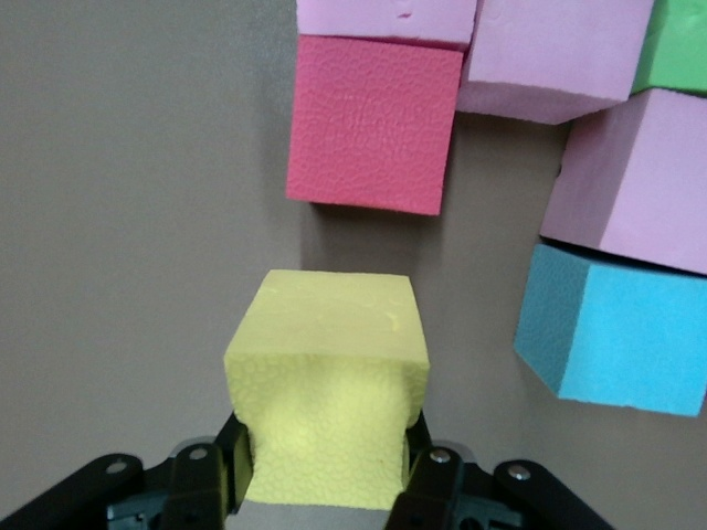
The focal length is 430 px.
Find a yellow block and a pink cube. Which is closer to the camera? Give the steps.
Yellow block: pixel (327, 364), depth ≈ 12.9 cm
Pink cube: pixel (550, 61), depth ≈ 15.3 cm
Comparison: 12.9 < 15.3
Closer: yellow block
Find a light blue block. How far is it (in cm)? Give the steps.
Position in the image: (612, 331)
Edge pixels: (603, 403), (629, 265)
Apparent span = √((629 − 603)² + (403 − 265)²) = 140 px
Actual span ≈ 5.9 cm
Depth = focal length × actual span ÷ apparent span = 430 × 5.9 ÷ 140 = 18.1 cm
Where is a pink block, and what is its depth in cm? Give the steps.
Position in the image: (373, 102)
Edge pixels: (363, 205), (381, 44)
Apparent span = √((381 − 363)² + (205 − 44)²) = 162 px
Actual span ≈ 5.7 cm
Depth = focal length × actual span ÷ apparent span = 430 × 5.7 ÷ 162 = 15.1 cm
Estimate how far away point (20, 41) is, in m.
0.21
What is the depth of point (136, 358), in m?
0.24
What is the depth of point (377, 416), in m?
0.14
